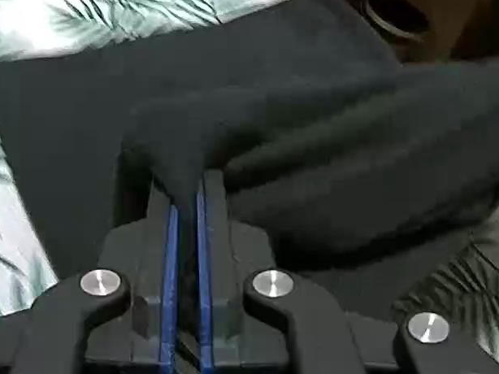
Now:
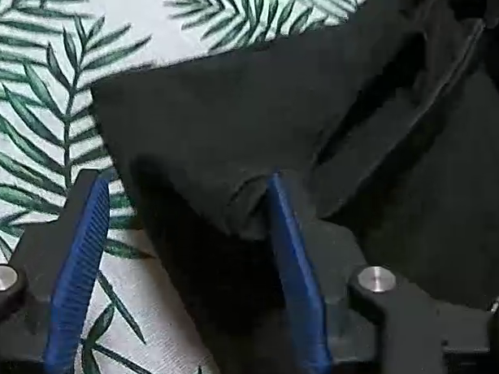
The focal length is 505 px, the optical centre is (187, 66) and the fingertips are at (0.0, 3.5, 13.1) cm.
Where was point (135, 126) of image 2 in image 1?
[2, 93]
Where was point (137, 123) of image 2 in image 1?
[3, 90]
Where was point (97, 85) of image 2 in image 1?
out of view
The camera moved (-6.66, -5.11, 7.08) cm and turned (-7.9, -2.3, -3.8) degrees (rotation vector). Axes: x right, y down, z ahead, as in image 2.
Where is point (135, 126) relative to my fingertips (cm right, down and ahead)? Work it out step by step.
Match in image 1: (2, 93)
Lens distortion: small
Without the rotation = (2, 93) rotated by (7.9, 2.3, 3.8) degrees = (25, 12)
Disparity in y = 12 - 126 = -114 px
Pixels from centre = 12 - 66 = -54 px
Depth = (focal length * move down - pixels from centre * move ahead) / disparity = (505 * (-5.11) - (-54) * 7.08) / (-114) = (-2580.55 - (-382.32)) / (-114) = -2198.23 / (-114) = 19.3 cm
Right of the camera = (x - centre x) * depth / focal length = (135 - 187) * 19.3 / 505 = -2.0 cm
Down from the camera = (y - centre y) * depth / focal length = (126 - 66) * 19.3 / 505 = 2.3 cm
Offset = (right, down, depth) - fingertips = (-2.0, 2.3, 19.3) - (0.0, 3.5, 13.1) = (-2.0, -1.2, 6.2) cm
Would closing now pinch that exact spot? no
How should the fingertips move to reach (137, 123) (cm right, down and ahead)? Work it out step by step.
Match in image 1: (3, 90)
Lens distortion: small
Without the rotation = (3, 90) rotated by (7.9, 2.3, 3.8) degrees = (26, 9)
Disparity in y = 9 - 123 = -114 px
Pixels from centre = 9 - 66 = -57 px
Depth = (focal length * move down - pixels from centre * move ahead) / disparity = (505 * (-5.11) - (-57) * 7.08) / (-114) = (-2580.55 - (-403.56)) / (-114) = -2176.99 / (-114) = 19.1 cm
Right of the camera = (x - centre x) * depth / focal length = (137 - 187) * 19.1 / 505 = -1.9 cm
Down from the camera = (y - centre y) * depth / focal length = (123 - 66) * 19.1 / 505 = 2.2 cm
Offset = (right, down, depth) - fingertips = (-1.9, 2.2, 19.1) - (0.0, 3.5, 13.1) = (-1.9, -1.3, 6.0) cm
Would closing now pinch that exact spot? no
